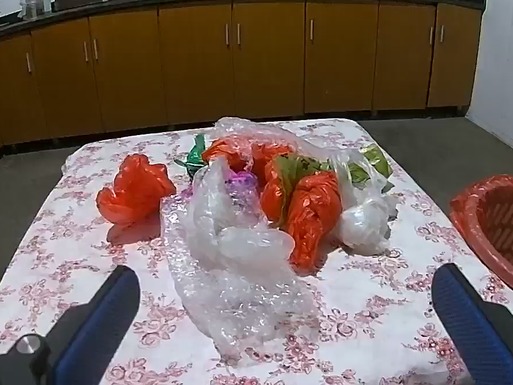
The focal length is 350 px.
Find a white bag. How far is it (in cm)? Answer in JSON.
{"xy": [368, 227], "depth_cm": 35.9}
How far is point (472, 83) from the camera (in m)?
2.070
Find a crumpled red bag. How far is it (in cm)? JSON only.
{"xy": [134, 190], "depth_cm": 37.0}
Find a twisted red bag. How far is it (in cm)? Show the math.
Position in the image: (310, 216)
Opposite edges: (286, 211), (335, 227)
Apparent size = sqrt((335 - 286)^2 + (227 - 211)^2) = 52 px
True size: about 5.4 cm
Distance = focal length * true size / apparent size = 350 * 5.4 / 52 = 36.3 cm
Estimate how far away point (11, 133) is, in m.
1.632
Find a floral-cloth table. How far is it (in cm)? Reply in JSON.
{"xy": [347, 348], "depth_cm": 26.0}
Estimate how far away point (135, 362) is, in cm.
24.2
